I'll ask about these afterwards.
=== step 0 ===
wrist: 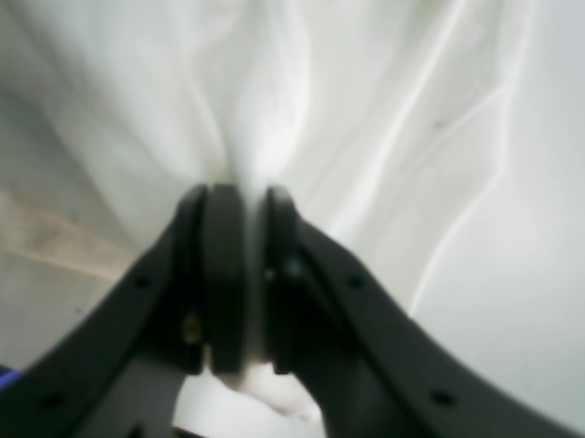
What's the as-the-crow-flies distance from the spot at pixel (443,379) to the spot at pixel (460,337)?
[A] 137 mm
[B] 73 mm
[A] 137 mm
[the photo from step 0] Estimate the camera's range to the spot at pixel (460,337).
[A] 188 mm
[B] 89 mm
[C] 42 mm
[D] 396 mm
[A] 188 mm
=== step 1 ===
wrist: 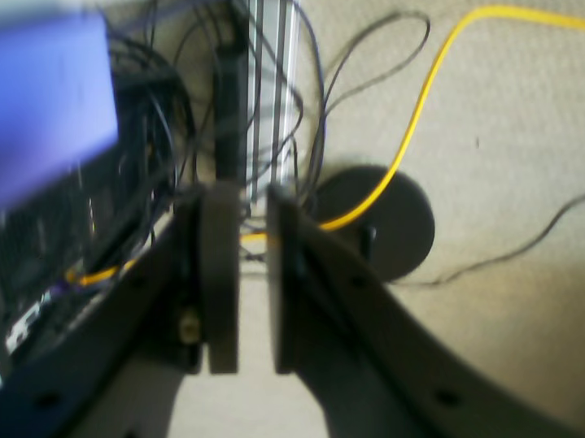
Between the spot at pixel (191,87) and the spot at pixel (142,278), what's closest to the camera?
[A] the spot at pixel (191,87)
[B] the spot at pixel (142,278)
[B] the spot at pixel (142,278)
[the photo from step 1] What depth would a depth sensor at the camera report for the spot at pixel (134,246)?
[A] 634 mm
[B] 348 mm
[A] 634 mm
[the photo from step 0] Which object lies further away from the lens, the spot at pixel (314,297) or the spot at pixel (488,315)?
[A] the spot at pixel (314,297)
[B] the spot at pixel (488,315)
[B] the spot at pixel (488,315)
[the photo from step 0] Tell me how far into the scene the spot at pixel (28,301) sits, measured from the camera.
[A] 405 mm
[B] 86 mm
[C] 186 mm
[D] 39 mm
[C] 186 mm
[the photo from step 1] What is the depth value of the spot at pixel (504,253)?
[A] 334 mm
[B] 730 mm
[B] 730 mm
